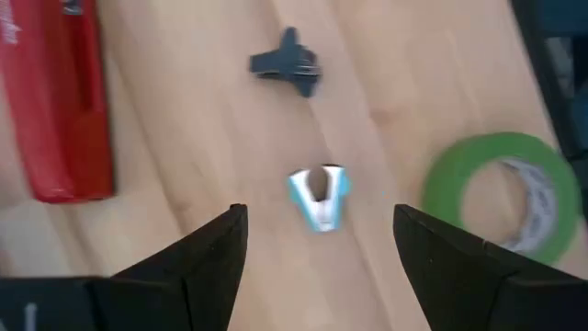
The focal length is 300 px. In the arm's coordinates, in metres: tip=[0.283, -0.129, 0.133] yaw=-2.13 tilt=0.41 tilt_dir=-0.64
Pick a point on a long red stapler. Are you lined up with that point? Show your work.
Long red stapler: pixel (50, 45)
Where the gripper would land: (305, 202)
Offset right in the picture ~ -0.166 m
Offset up in the picture ~ 0.103 m
Picture right, in the arm's axes = (cos(yaw), sin(yaw)) = (cos(-2.13), sin(-2.13)) = (-0.531, -0.848)
Picture up, in the arm's axes = (-sin(yaw), cos(yaw)) = (0.848, -0.531)
Move = offset right * picture right + offset up * picture up = -0.166 * (-0.531, -0.848) + 0.103 * (0.848, -0.531) = (0.175, 0.086) m
Target = tip + move = (0.283, -0.129) + (0.175, 0.086) = (0.458, -0.043) m
Distance to move = sqrt(0.175**2 + 0.086**2) = 0.195 m
Lined up (within 0.02 m)? 0.195 >= 0.02, so no
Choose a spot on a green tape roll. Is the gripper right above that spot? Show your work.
Green tape roll: pixel (480, 150)
Where the gripper would land: (305, 202)
Offset right in the picture ~ 0.140 m
Offset up in the picture ~ 0.040 m
Picture right, in the arm's axes = (cos(yaw), sin(yaw)) = (cos(-2.13), sin(-2.13)) = (-0.531, -0.848)
Picture up, in the arm's axes = (-sin(yaw), cos(yaw)) = (0.848, -0.531)
Move = offset right * picture right + offset up * picture up = 0.140 * (-0.531, -0.848) + 0.040 * (0.848, -0.531) = (-0.040, -0.140) m
Target = tip + move = (0.283, -0.129) + (-0.040, -0.140) = (0.243, -0.269) m
Distance to move = sqrt((-0.040)**2 + (-0.140)**2) = 0.146 m
Lined up (within 0.02 m)? 0.146 >= 0.02, so no
